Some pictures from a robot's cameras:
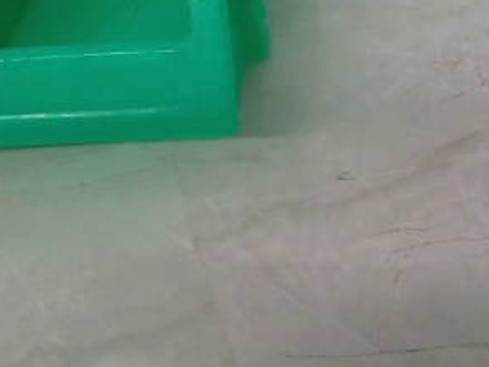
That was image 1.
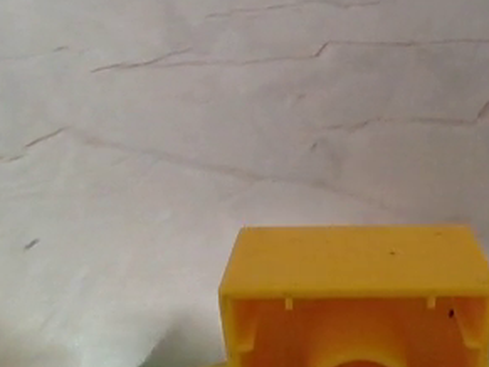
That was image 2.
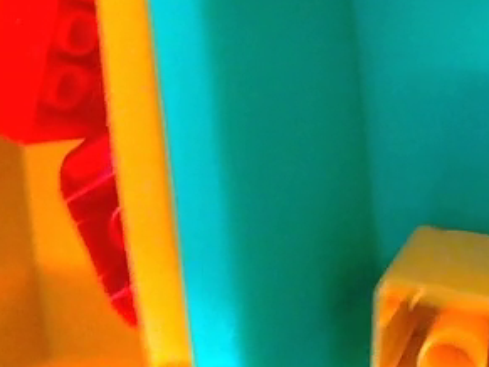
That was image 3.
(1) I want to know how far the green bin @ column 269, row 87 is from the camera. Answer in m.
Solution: 0.125 m.
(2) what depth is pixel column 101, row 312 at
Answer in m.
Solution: 0.227 m.
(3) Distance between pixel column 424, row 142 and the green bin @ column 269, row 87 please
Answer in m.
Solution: 0.061 m.
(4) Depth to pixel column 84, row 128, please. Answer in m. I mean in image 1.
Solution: 0.207 m.
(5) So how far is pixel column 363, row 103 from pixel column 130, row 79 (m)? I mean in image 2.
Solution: 0.051 m.
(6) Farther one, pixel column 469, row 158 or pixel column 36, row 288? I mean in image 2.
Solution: Pixel column 36, row 288.
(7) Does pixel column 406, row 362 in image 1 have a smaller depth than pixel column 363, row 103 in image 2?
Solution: No.
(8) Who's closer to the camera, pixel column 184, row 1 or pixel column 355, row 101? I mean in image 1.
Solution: Pixel column 355, row 101.
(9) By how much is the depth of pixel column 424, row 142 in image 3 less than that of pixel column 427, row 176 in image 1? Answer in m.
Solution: 0.029 m.
